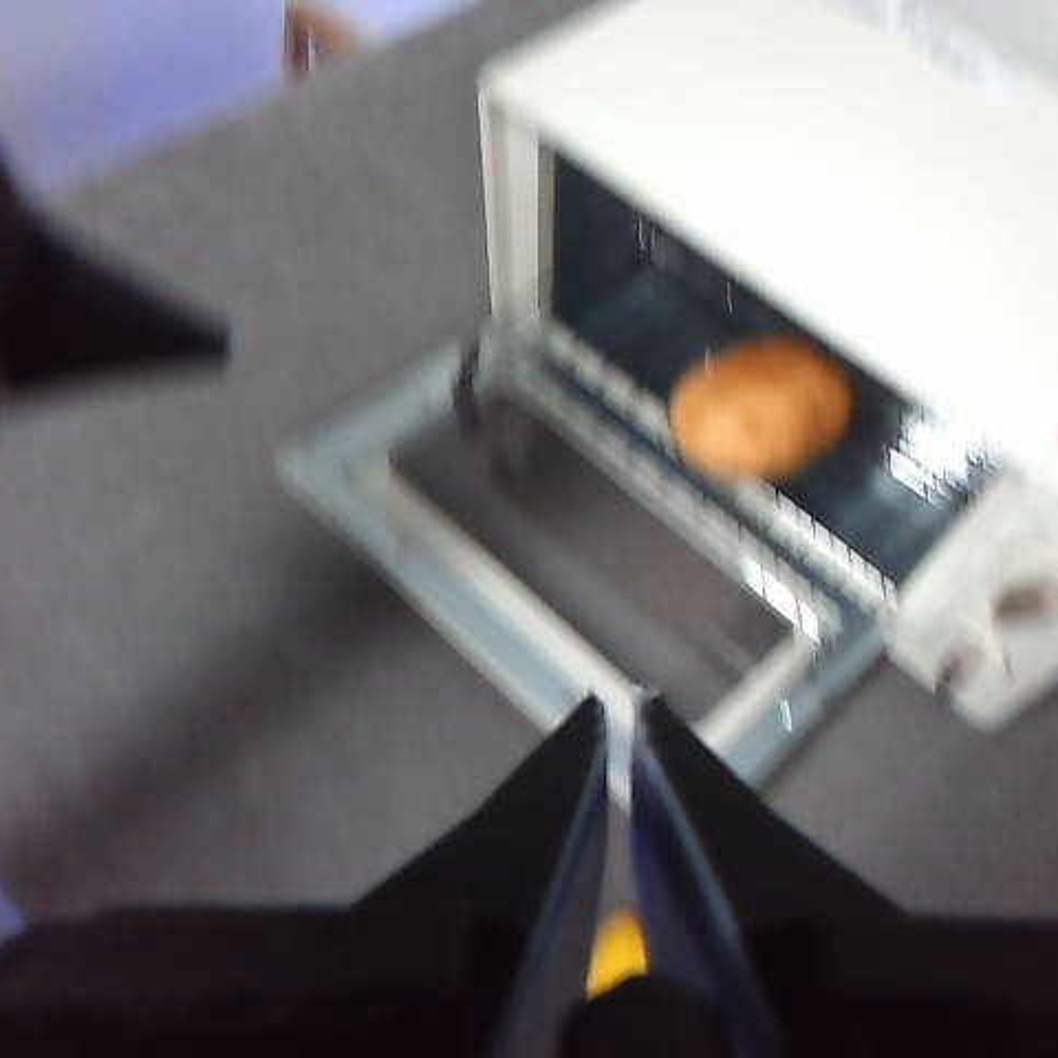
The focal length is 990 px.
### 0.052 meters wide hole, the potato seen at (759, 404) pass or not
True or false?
false

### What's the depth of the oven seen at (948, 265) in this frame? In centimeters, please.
about 39.1 centimeters

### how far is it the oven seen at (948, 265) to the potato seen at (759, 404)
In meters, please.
about 0.133 meters

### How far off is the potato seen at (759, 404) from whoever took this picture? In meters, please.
about 0.502 meters

